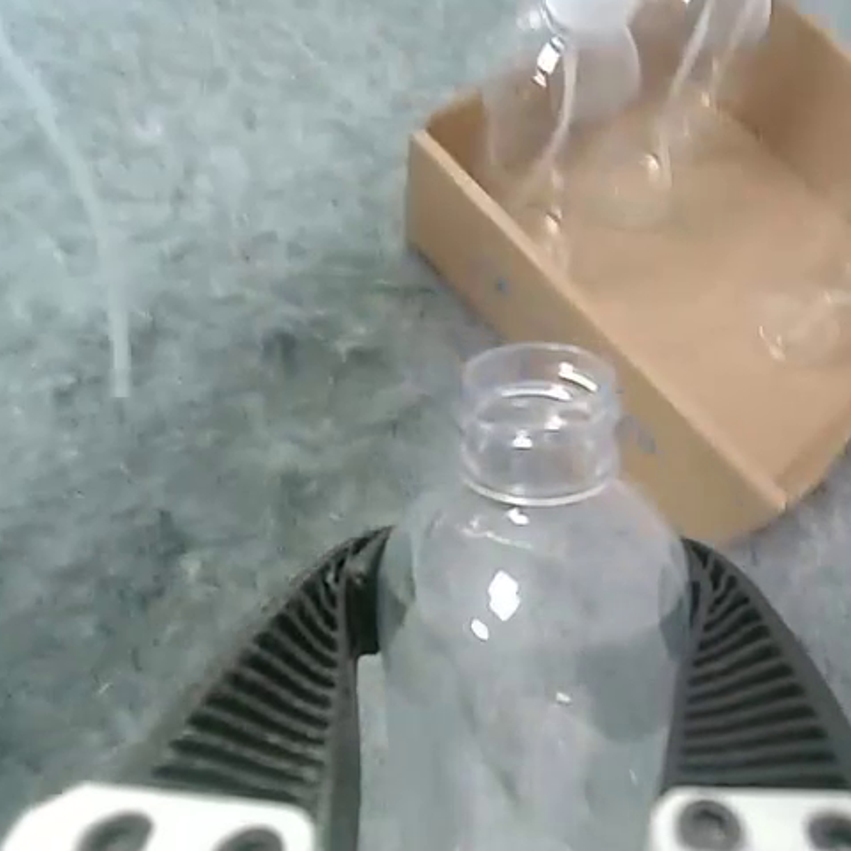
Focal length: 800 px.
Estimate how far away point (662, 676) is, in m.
0.112
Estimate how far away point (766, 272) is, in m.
0.327
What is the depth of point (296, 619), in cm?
10.5
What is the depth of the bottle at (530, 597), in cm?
11.7
